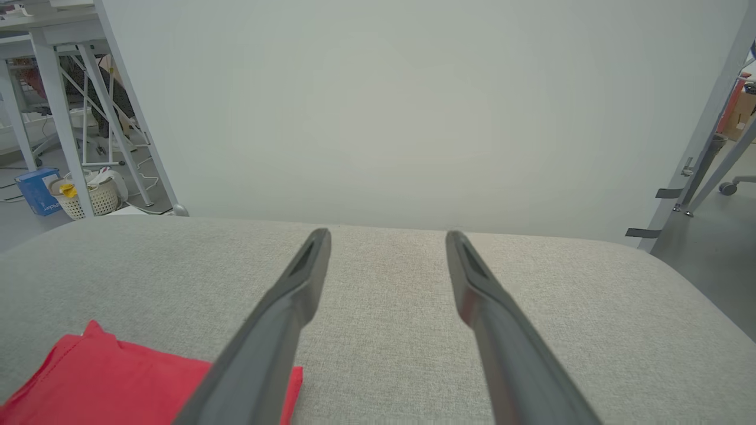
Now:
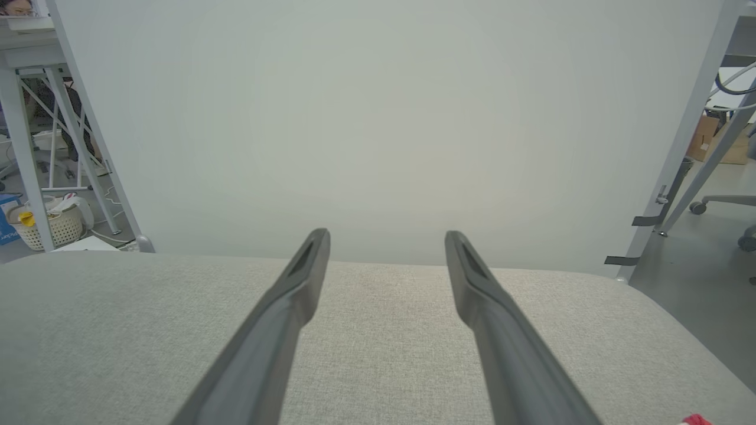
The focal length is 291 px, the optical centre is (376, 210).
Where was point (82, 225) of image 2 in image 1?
[117, 198]
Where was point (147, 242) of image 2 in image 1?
[183, 210]
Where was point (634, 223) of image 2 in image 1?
[658, 195]
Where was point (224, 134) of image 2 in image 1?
[256, 106]
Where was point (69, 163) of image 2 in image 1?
[100, 140]
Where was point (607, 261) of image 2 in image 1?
[628, 233]
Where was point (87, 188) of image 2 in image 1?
[119, 163]
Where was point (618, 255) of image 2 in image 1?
[639, 228]
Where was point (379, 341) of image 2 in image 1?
[409, 290]
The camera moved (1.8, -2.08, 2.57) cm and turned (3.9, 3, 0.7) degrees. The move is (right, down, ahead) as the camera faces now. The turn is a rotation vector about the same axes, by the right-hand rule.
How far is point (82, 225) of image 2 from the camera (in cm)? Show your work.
Match in image 1: (117, 198)
Lens distortion: too large to triangulate
Depth by eye ≈ 117.3 cm
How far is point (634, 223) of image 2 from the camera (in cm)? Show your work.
Match in image 1: (658, 195)
Lens distortion: too large to triangulate
Depth by eye ≈ 48.8 cm
